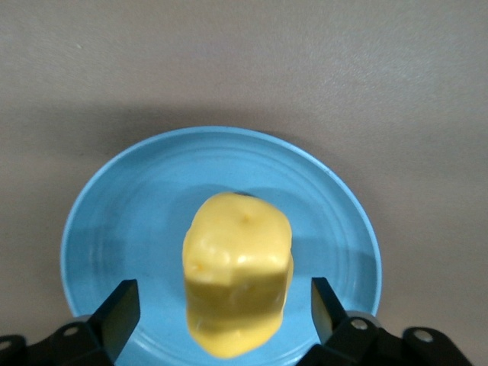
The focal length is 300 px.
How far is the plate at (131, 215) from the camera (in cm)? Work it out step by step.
Actual size ≈ 18.9 cm
Edge pixels: (62, 246), (377, 246)
Size in pixels = 377 - 62 = 315 px
Distance = focal length * actual size / size in pixels = 300 * 18.9 / 315 = 18.0 cm
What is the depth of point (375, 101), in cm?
16.9
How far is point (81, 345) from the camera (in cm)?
10.0
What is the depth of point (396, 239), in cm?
18.9
